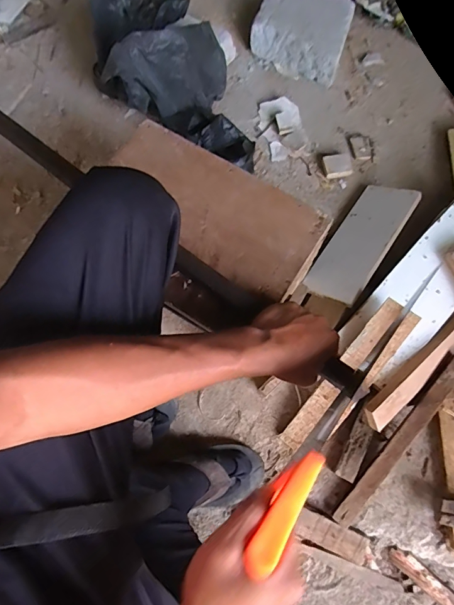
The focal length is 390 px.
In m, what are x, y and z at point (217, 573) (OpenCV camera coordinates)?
(-0.007, 0.188, 0.263)

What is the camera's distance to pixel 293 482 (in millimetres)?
301

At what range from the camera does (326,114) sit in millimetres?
866

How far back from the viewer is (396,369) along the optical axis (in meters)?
0.64

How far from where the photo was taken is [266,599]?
262 mm

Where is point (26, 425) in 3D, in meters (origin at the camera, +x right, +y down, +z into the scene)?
(-0.141, 0.086, 0.268)

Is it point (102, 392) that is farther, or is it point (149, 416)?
point (149, 416)

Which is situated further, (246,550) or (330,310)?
(330,310)

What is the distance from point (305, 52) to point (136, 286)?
75.3cm

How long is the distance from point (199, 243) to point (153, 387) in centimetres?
25.7

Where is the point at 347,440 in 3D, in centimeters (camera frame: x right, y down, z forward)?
(19.8, 22.7, 63.9)

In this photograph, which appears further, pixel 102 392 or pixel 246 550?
pixel 102 392

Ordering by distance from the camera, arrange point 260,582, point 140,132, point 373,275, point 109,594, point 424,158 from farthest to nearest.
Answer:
point 424,158 → point 373,275 → point 140,132 → point 109,594 → point 260,582

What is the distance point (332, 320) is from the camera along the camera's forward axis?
26.85 inches

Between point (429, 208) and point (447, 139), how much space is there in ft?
0.60

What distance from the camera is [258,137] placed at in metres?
0.85

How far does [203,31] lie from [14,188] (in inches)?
18.80

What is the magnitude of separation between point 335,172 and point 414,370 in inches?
16.43

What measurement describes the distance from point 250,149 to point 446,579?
81.8 cm

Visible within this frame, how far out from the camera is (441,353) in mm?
645

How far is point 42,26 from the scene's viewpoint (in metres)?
0.96

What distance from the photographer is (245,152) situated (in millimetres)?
779

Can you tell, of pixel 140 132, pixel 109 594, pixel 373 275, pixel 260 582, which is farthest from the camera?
pixel 373 275
